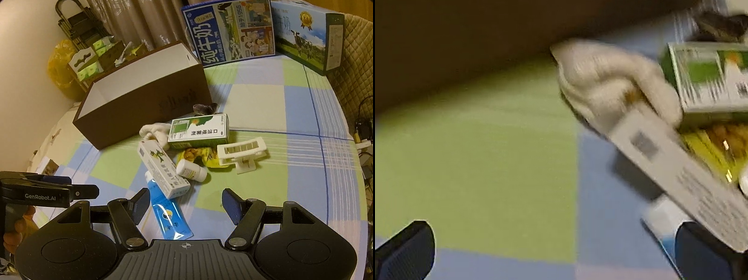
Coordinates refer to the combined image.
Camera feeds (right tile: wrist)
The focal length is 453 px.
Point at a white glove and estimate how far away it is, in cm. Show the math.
Location: (615, 86)
Endpoints: (560, 86), (676, 93)
Size in pixels = √((676 − 560)² + (93 − 86)²) = 116 px
Actual size ≈ 8.4 cm
Depth = focal length × actual size / size in pixels = 453 × 8.4 / 116 = 32.8 cm
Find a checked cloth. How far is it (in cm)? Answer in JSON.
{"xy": [470, 171], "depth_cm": 30.7}
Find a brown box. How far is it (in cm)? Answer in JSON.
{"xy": [518, 36], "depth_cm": 33.1}
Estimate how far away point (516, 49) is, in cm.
34.2
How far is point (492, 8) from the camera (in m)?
0.289
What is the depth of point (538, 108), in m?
0.342
